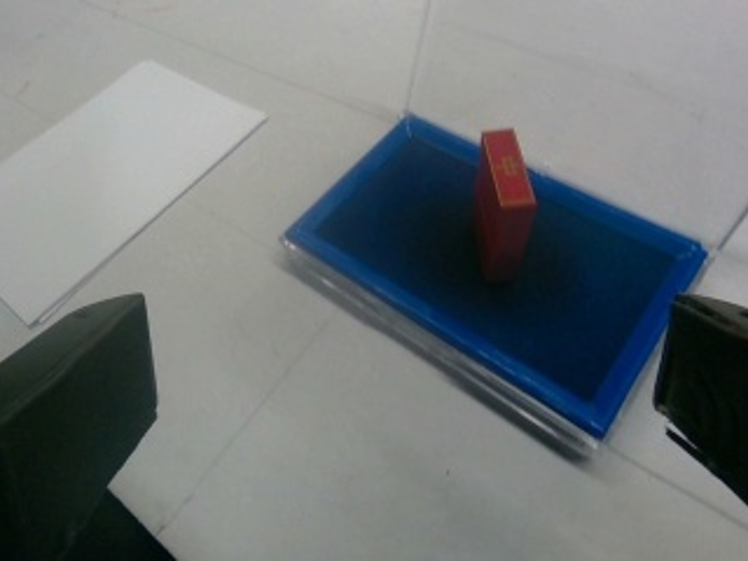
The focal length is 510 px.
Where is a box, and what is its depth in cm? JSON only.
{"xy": [424, 316], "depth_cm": 17.8}
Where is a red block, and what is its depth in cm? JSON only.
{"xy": [503, 204], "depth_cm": 14.8}
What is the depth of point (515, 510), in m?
0.158
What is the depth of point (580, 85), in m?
0.251
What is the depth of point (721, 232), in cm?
19.9
